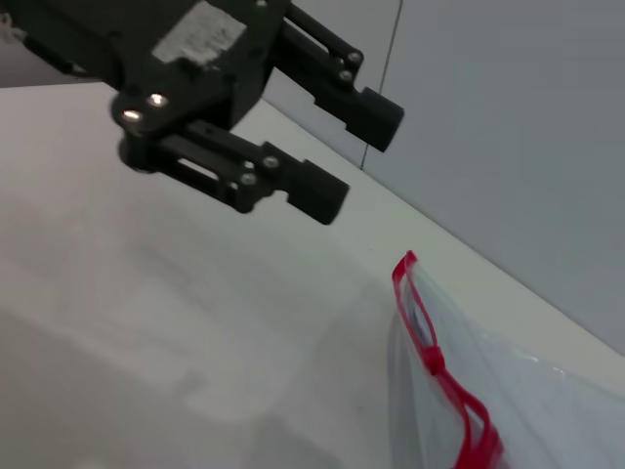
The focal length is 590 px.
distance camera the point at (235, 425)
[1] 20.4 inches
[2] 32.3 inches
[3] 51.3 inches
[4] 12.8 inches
4
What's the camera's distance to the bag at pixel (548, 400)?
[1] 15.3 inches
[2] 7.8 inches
1
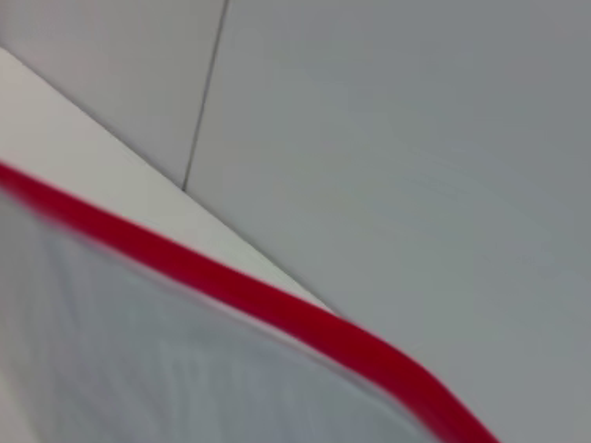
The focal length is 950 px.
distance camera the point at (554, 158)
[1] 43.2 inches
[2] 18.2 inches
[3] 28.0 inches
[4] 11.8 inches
2
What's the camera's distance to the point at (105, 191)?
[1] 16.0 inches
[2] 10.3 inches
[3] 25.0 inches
3
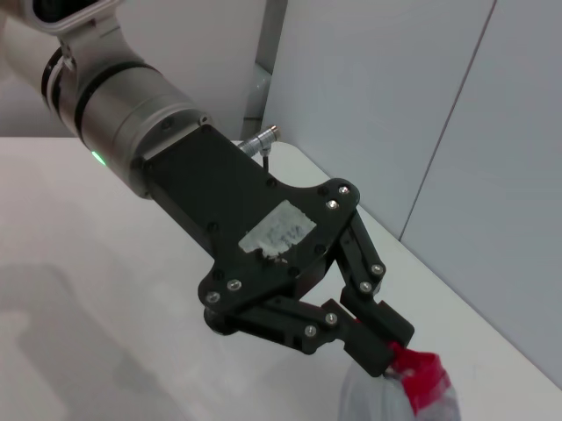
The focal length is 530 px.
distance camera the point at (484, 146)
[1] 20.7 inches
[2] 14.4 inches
1
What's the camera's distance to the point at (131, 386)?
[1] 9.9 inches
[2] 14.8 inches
2
